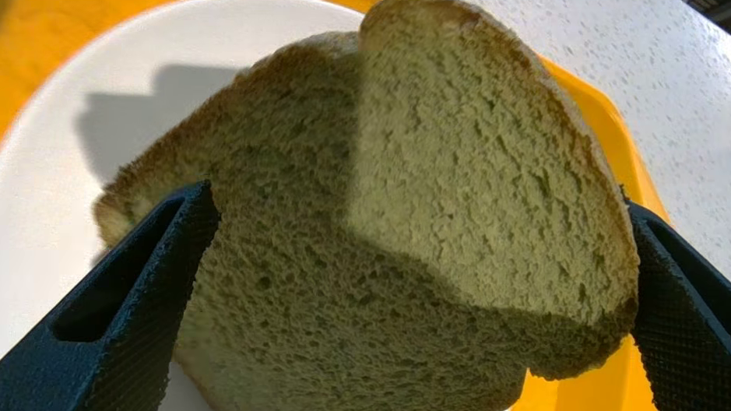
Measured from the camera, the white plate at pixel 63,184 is 6.0 in away.
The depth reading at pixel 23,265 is 5.6 in.
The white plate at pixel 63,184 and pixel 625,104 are 11.3 in apart.
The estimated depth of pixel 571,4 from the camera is 11.3 in.
